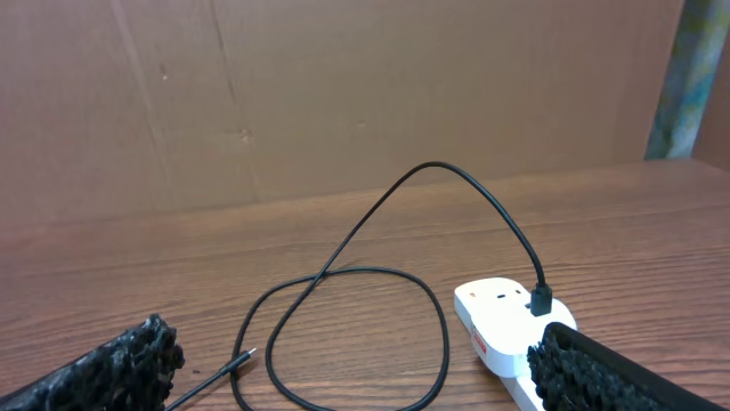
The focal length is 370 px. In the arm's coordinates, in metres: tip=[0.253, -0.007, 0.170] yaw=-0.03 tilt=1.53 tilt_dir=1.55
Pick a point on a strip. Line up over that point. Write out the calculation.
Strip: pixel (496, 325)
Going straight down, the gripper lands: below the picture
Gap right in the picture ≈ 0.081 m
Gap up in the picture ≈ 0.127 m
Picture right, in the arm's axes = (cos(yaw), sin(yaw)) = (cos(-0.03), sin(-0.03)) = (1.000, -0.030)
Picture up, in the arm's axes = (-sin(yaw), cos(yaw)) = (0.030, 1.000)
Move = gap right × picture right + gap up × picture up = 0.081 × (1.000, -0.030) + 0.127 × (0.030, 1.000) = (0.085, 0.125) m
Goal = tip + move = (0.253, -0.007) + (0.085, 0.125) = (0.338, 0.118) m
Distance to move = √(0.085² + 0.125²) = 0.151 m
Already lined up (within 0.02 m)? 0.151 ≥ 0.02, so no
